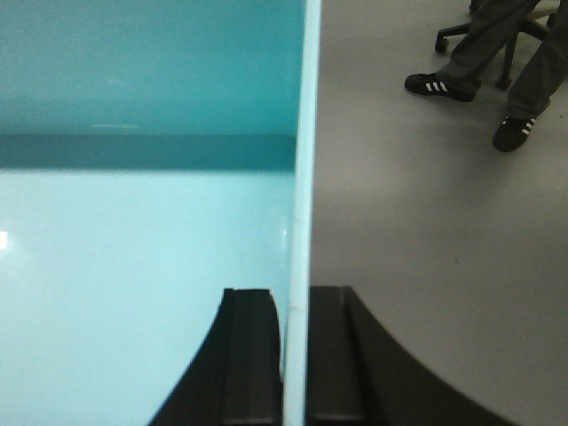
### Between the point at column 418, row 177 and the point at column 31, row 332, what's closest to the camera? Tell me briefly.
Going with the point at column 31, row 332.

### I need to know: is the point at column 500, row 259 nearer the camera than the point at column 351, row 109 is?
yes

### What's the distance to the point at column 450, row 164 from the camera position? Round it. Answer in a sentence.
It's 5 feet away.

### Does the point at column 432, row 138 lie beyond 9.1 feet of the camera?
no

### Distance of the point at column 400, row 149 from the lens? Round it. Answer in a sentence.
The camera is 5 feet from the point at column 400, row 149.

